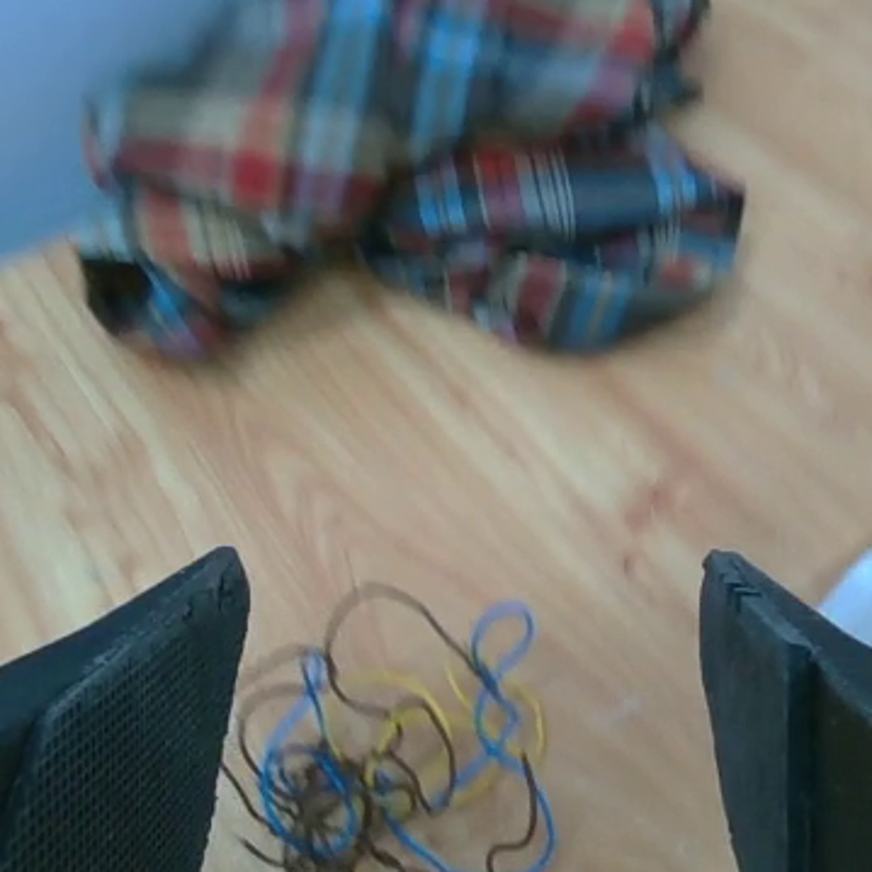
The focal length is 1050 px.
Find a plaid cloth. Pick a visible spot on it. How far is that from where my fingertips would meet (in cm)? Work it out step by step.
Where the fingertips would meet: pixel (475, 578), depth ≈ 14.9 cm
Plaid cloth: pixel (401, 117), depth ≈ 46.3 cm
Ahead = object depth - fingertip depth = 46.3 - 14.9 = 31.4 cm
Right of the fingertips ≈ -4.5 cm
Down from the fingertips ≈ -16.3 cm
Distance = √(ahead² + right² + down²) = √(31.4² + (-4.5)² + (-16.3)²) = 35.7 cm
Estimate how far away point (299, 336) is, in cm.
51.4
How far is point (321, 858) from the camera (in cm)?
36.4
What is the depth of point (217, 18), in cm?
49.2
